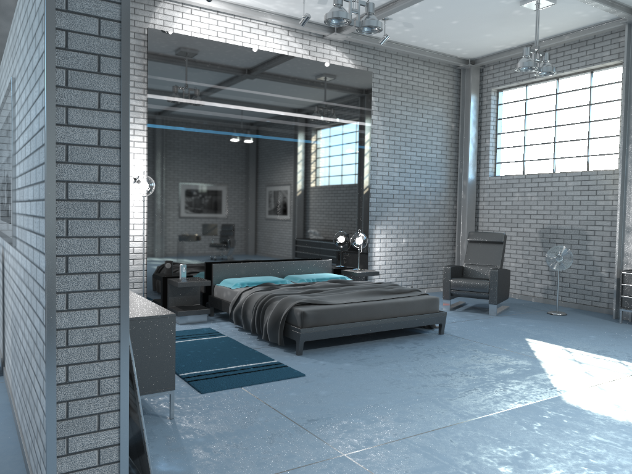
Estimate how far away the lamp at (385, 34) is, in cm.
751.3
